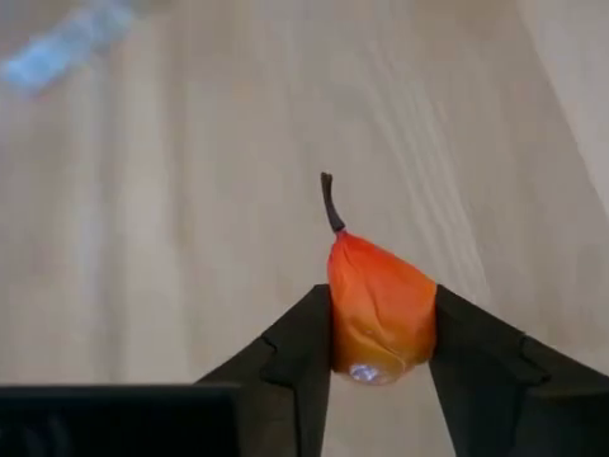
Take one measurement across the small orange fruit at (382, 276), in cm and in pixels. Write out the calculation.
Real size: about 2.3 cm
Edges: (327, 280), (423, 274)
Apparent size = sqrt((423 - 327)^2 + (280 - 274)^2) = 96 px
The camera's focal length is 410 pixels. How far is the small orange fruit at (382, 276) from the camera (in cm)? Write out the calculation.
Distance from the camera = focal length * real size / apparent size = 410 * 2.3 / 96 = 9.8 cm
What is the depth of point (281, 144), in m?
0.196
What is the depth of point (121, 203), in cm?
22.5
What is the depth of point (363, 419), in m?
0.157
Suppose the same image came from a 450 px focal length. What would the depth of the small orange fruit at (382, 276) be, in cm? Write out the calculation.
Distance from the camera = focal length * real size / apparent size = 450 * 2.3 / 96 = 10.8 cm
